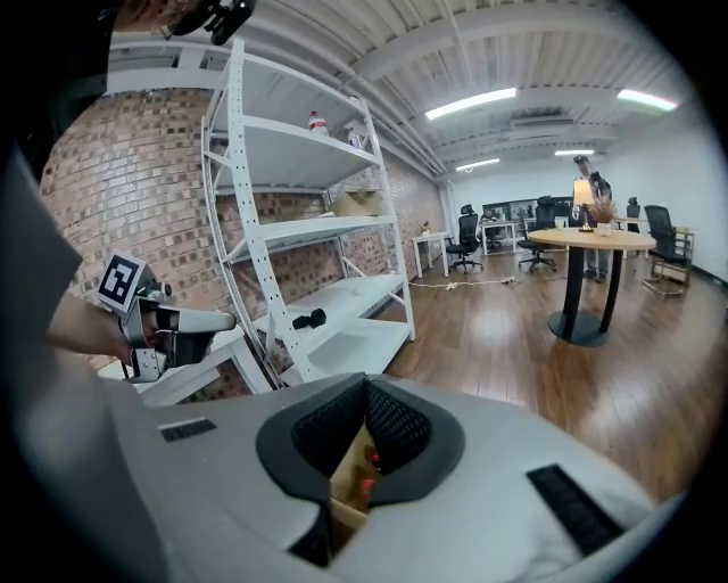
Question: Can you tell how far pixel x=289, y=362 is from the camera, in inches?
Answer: 45.6 inches

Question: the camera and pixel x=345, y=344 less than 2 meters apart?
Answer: yes

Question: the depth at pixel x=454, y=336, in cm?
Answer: 129.6 centimeters

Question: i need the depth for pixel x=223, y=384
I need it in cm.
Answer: 78.9 centimeters

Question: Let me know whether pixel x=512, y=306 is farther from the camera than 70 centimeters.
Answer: yes

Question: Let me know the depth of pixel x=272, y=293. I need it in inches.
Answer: 19.3 inches

